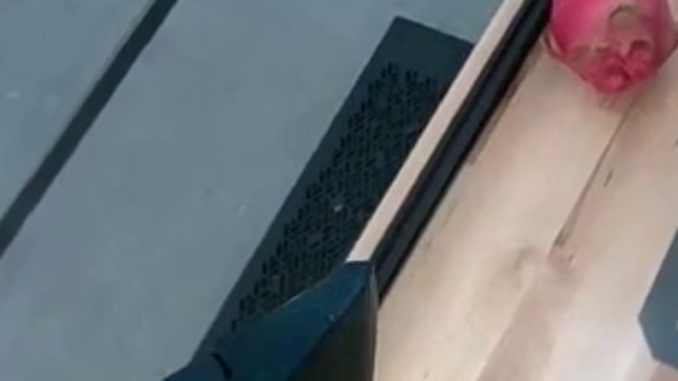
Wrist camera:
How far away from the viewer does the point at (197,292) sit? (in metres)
1.709
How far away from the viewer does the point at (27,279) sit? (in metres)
1.957
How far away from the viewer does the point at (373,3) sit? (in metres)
1.787
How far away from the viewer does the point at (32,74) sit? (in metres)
2.234
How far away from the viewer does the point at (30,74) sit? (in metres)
2.239
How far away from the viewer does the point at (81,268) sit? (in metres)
1.889
